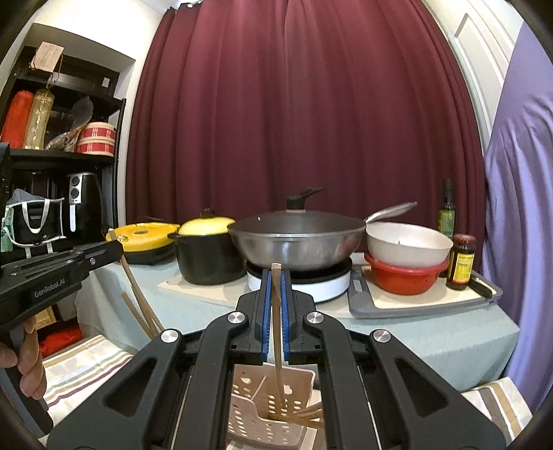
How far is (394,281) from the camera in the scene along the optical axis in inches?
15.39

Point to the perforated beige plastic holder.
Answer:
[266,416]

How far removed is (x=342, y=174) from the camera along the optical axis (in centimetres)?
77.4

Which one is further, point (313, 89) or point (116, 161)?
point (116, 161)

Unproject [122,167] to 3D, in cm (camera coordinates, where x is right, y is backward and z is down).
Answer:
(-84.8, -91.7, -31.2)

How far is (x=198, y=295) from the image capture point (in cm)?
49.0

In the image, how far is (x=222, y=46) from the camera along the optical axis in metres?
0.829

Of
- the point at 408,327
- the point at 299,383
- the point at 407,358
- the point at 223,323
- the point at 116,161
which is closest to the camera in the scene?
the point at 407,358

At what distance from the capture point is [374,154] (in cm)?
72.6

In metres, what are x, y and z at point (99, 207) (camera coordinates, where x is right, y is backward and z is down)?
(-0.876, -0.785, -0.084)

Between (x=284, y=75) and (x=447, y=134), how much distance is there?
0.685 m

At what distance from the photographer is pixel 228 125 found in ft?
2.876

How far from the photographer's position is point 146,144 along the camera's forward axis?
968 mm

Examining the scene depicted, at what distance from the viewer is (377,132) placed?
0.706 meters

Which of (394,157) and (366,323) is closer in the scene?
(366,323)

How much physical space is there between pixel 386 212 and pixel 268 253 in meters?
0.343

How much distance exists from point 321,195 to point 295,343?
2.504 feet

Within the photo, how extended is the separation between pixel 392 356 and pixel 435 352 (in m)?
0.360
